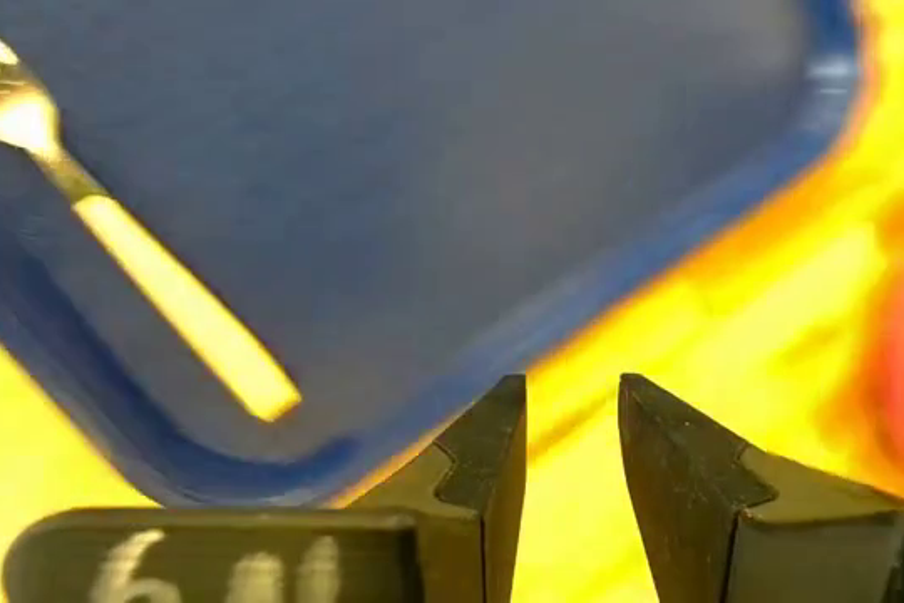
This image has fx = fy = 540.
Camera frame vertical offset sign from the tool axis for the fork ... up
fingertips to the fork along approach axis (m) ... 0.120
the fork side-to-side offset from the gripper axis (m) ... 0.203 left
